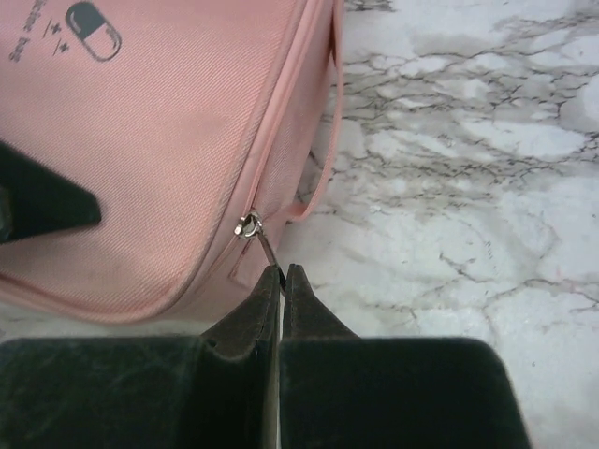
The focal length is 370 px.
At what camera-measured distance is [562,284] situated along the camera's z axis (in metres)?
0.210

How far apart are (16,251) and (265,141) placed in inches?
4.51

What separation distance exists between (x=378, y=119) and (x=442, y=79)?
0.055m

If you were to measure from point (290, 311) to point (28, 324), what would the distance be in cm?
23.3

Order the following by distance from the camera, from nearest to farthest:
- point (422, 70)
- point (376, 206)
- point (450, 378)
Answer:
point (450, 378)
point (376, 206)
point (422, 70)

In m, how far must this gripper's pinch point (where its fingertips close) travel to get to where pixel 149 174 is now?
0.071

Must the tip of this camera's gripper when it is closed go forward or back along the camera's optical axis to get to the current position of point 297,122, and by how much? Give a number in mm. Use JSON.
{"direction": "forward", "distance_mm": 28}

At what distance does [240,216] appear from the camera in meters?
0.150

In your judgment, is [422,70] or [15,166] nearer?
[15,166]

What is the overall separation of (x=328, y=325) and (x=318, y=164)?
0.176 meters

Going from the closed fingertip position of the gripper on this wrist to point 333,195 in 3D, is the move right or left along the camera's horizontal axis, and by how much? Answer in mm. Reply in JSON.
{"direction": "right", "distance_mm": 27}

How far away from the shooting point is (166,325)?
0.229 metres

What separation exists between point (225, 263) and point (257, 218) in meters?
0.023

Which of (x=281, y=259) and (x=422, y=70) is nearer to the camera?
(x=281, y=259)

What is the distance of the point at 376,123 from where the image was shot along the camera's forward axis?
0.253 meters

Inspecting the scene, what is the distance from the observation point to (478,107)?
0.814ft

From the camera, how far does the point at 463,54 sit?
261 millimetres

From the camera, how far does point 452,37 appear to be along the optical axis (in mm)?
266

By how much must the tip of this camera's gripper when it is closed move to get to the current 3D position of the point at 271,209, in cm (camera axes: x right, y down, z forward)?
(-0.8, -2.8, 2.7)

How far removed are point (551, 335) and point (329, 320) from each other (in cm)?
18.0

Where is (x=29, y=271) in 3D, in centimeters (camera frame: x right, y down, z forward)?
(-11.3, 1.9, 15.1)

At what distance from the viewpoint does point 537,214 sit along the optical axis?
22.3 cm

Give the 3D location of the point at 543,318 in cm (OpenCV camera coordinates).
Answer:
(13.7, 5.2, 20.7)

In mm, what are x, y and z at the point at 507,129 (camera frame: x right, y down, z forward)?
(136, -64, 241)

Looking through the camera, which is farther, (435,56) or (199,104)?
(435,56)

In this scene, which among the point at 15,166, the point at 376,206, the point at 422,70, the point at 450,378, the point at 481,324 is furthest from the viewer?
the point at 422,70

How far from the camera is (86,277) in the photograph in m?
0.145
